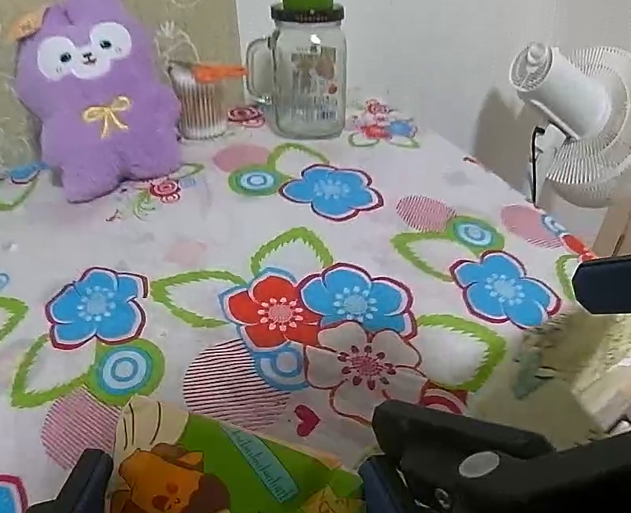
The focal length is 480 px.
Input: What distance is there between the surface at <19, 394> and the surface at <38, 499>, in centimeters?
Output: 7.6
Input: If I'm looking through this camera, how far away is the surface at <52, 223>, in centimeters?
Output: 38.4
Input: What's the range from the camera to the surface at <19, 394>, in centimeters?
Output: 24.2
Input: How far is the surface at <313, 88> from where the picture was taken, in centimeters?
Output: 46.8
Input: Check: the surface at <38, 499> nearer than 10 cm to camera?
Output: no
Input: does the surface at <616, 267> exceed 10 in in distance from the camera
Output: no
